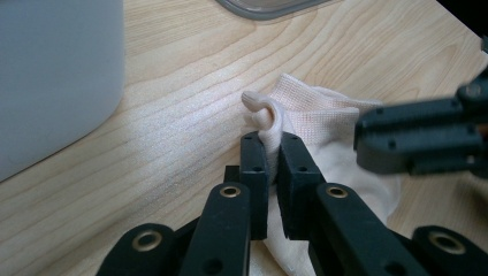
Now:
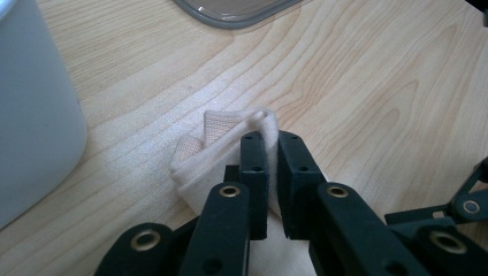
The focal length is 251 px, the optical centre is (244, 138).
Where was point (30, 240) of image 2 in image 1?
[66, 174]
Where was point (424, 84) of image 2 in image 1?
[424, 92]
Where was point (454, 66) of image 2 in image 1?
[452, 80]
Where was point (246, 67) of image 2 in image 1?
[266, 54]
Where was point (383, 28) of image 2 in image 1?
[391, 38]
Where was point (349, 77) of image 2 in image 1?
[357, 76]
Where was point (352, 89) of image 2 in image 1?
[360, 87]
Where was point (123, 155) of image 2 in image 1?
[152, 114]
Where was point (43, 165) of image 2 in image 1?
[92, 101]
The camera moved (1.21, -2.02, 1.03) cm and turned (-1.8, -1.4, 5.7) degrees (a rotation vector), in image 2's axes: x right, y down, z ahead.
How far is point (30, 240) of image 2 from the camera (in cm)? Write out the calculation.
In image 1: (66, 174)
Lens distortion: small
Without the rotation = (66, 174) rotated by (1.8, 1.4, -5.7) degrees = (80, 182)
Parallax in y = 182 - 240 = -58 px
Pixels from centre = 182 - 138 = 44 px
Depth = (focal length × move down - pixels from centre × move ahead) / parallax = (251 × (-2.02) - 44 × 1.03) / (-58) = (-507.02 - 45.32) / (-58) = -552.34 / (-58) = 9.5 cm
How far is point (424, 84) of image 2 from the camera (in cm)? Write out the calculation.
In image 1: (424, 92)
Lens distortion: small
Without the rotation = (424, 92) rotated by (1.8, 1.4, -5.7) degrees = (429, 64)
Parallax in y = 64 - 84 = -20 px
Pixels from centre = 64 - 138 = -74 px
Depth = (focal length × move down - pixels from centre × move ahead) / parallax = (251 × (-2.02) - (-74) × 1.03) / (-20) = (-507.02 - (-76.22)) / (-20) = -430.8 / (-20) = 21.5 cm
